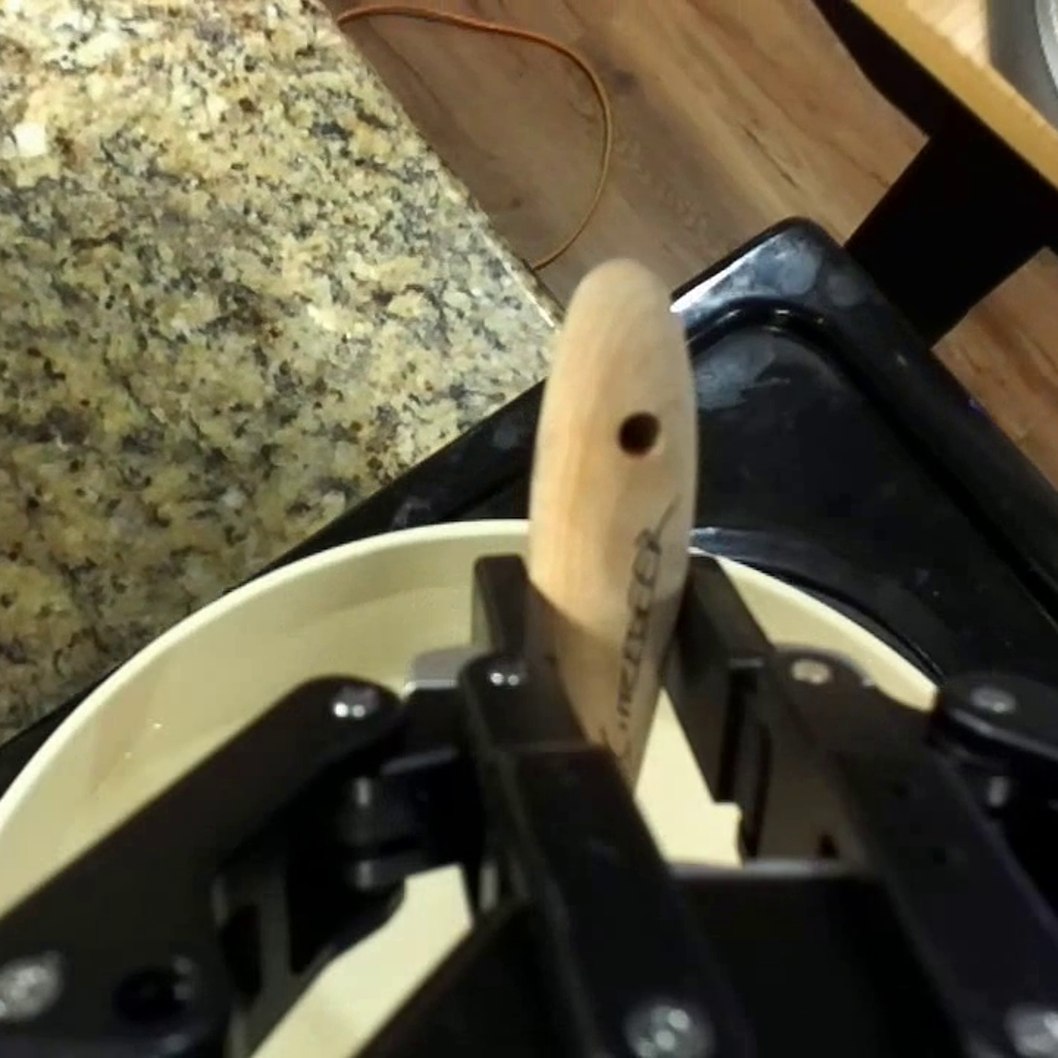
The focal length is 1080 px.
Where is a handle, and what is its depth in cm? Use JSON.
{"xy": [616, 435], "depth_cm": 14.3}
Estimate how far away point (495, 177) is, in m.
1.386
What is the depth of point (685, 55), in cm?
143.6
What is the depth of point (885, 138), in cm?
141.2
